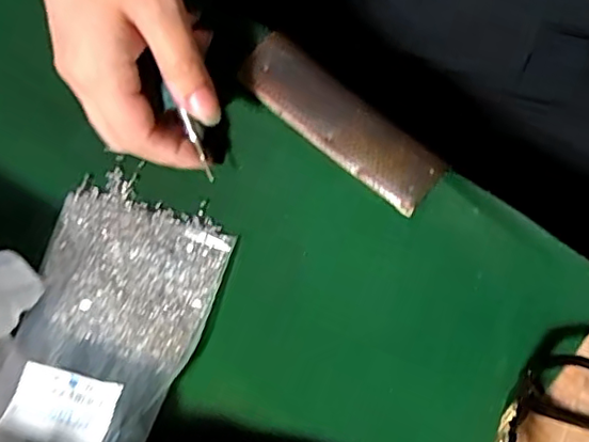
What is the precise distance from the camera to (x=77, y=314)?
1.080ft

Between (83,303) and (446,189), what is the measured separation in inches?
7.31

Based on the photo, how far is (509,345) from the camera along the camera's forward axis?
1.004ft

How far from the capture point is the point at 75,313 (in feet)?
1.079

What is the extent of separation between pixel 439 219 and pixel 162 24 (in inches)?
6.16

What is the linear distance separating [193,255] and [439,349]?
5.13 inches

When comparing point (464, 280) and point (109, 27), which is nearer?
point (109, 27)

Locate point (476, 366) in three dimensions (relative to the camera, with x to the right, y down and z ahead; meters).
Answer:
(0.089, 0.071, 0.306)

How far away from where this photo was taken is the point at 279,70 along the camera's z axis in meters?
0.342

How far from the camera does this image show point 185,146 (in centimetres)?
32.0

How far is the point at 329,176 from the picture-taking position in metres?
0.333

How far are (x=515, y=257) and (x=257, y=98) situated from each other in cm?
15.7

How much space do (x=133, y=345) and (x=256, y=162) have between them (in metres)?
0.108

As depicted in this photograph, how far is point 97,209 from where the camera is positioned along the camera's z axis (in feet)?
1.124

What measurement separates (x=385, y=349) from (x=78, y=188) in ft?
0.577

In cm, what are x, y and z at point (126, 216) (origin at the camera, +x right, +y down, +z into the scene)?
(-8.3, -0.2, 34.0)

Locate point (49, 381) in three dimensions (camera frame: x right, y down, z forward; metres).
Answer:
(-0.106, 0.071, 0.303)

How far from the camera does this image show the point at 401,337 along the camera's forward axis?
12.32 inches

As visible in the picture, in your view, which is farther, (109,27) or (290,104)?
(290,104)

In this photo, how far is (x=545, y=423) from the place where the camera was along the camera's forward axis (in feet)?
0.977
